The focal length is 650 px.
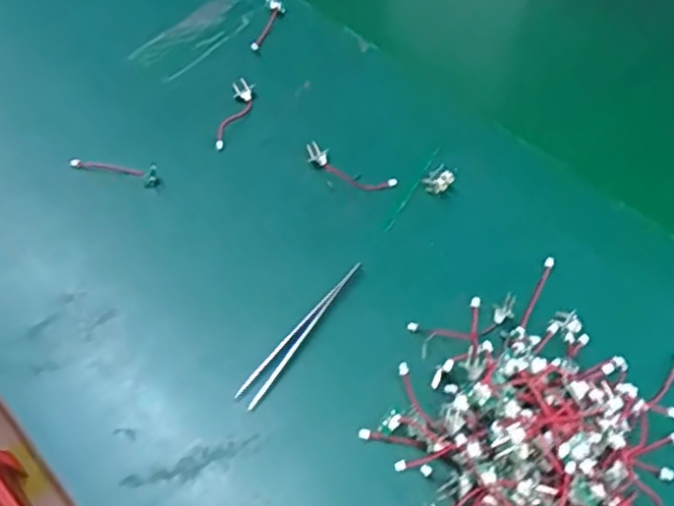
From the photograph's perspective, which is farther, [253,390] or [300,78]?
[300,78]

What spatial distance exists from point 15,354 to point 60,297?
0.133 feet

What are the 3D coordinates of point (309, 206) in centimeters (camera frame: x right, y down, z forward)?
(-1.7, -2.9, 41.4)

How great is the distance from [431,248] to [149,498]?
0.693ft

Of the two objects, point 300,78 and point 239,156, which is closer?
point 239,156

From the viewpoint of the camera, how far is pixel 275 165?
43.5 centimetres

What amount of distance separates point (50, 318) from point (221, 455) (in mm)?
133

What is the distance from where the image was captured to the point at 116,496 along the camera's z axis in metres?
0.303

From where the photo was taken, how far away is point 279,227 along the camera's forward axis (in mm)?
403

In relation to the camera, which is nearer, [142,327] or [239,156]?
[142,327]

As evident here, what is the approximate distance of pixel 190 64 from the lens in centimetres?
49.6

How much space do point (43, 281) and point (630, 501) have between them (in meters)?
0.333

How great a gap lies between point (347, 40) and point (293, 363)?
27.8cm

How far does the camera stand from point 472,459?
0.970ft

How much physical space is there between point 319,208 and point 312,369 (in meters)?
0.116

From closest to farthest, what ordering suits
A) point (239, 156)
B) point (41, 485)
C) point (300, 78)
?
point (239, 156) < point (300, 78) < point (41, 485)

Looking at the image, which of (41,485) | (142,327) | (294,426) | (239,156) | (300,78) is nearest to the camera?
(294,426)

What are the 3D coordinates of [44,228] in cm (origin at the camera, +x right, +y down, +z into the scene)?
(-18.5, -1.5, 40.5)

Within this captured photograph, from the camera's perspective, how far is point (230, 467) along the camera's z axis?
0.310 metres

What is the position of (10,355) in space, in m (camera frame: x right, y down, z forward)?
(-0.182, 0.057, 0.350)

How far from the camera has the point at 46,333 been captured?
35.7 centimetres

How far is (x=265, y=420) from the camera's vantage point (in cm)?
32.4

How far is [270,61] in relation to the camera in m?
0.502
